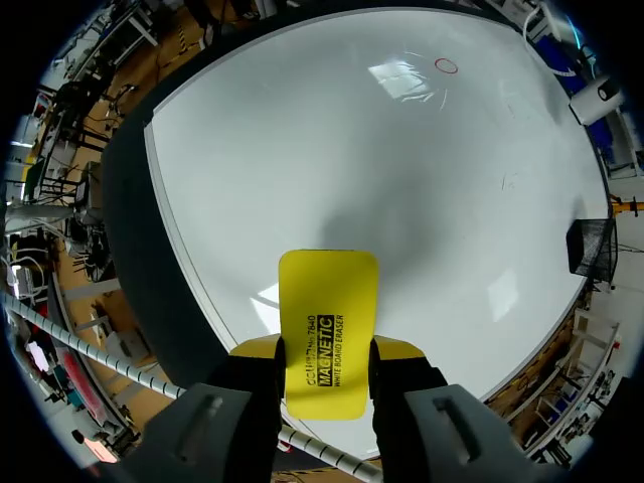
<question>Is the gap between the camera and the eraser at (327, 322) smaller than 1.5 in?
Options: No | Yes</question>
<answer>No</answer>
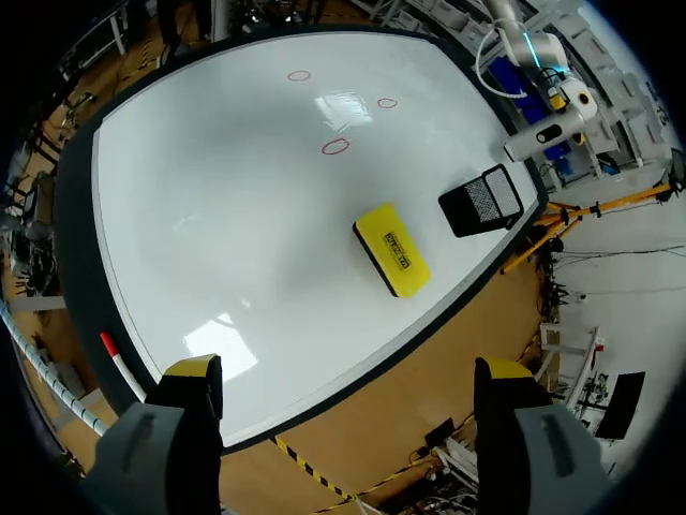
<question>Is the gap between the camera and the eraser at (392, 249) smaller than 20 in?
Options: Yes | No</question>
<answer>Yes</answer>
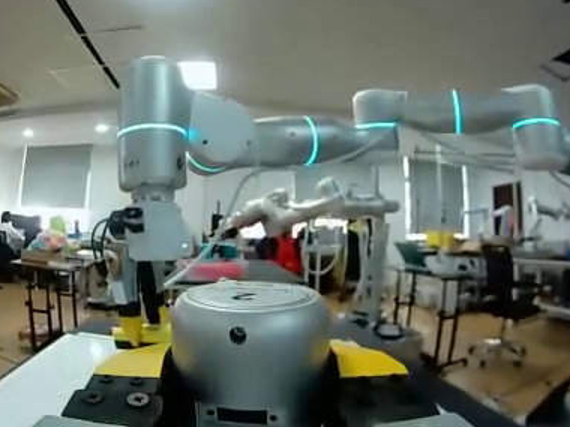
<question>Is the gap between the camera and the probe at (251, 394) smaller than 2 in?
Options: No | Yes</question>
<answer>No</answer>
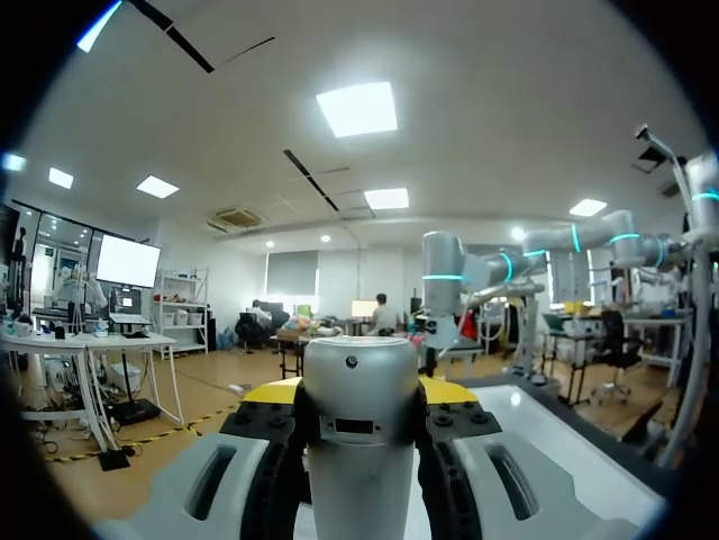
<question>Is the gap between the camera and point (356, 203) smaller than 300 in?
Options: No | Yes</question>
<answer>Yes</answer>
